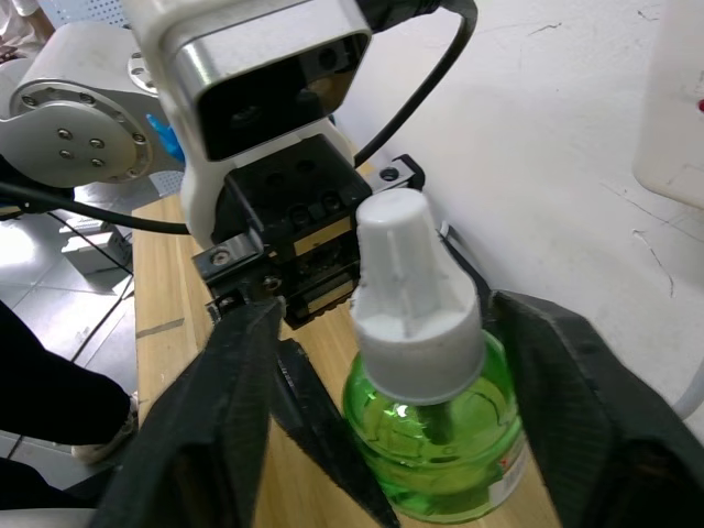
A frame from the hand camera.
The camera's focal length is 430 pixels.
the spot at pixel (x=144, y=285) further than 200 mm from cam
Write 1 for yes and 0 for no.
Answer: 1
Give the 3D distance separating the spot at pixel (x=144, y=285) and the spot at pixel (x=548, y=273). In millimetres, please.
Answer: 394
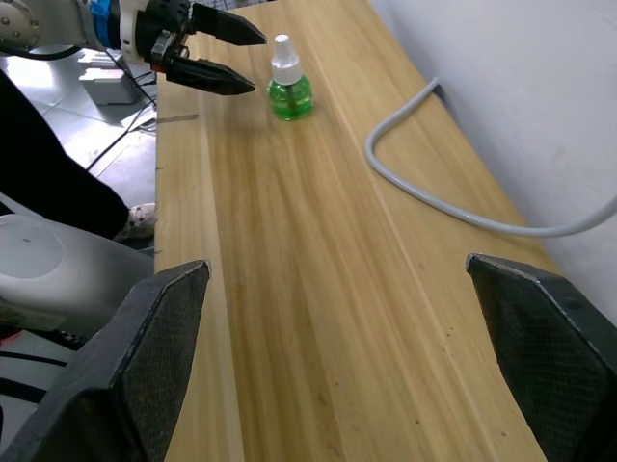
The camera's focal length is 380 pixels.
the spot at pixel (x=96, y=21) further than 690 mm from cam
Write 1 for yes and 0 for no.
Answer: 0
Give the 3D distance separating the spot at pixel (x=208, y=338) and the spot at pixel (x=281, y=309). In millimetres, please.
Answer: 55
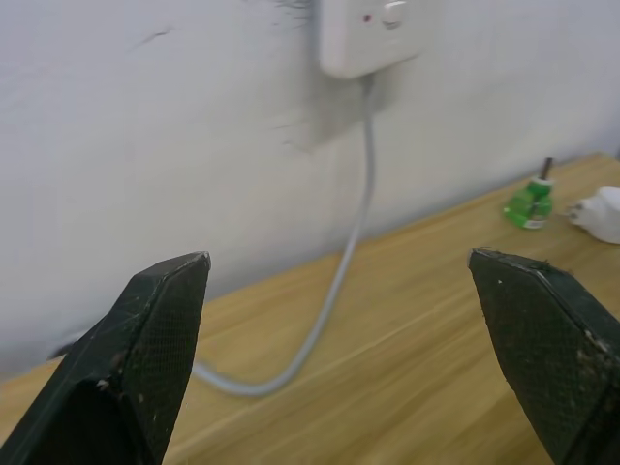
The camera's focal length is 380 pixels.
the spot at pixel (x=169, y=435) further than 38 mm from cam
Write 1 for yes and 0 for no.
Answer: 1
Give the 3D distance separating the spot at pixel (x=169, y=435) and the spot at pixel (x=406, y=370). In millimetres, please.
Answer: 243
